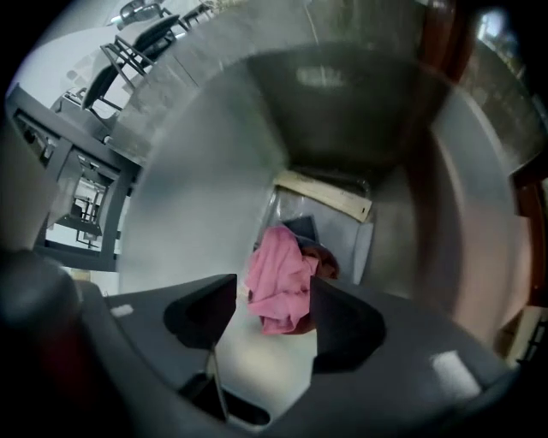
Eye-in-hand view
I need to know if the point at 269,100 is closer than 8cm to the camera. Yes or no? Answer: No.
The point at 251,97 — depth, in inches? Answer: The depth is 6.6in.
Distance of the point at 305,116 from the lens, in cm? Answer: I'd say 18.2cm.
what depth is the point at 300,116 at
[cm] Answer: Somewhere near 18.4cm.
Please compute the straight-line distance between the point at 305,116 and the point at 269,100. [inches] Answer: Somewhere around 2.5in.
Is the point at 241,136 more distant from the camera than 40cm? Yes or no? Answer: No.
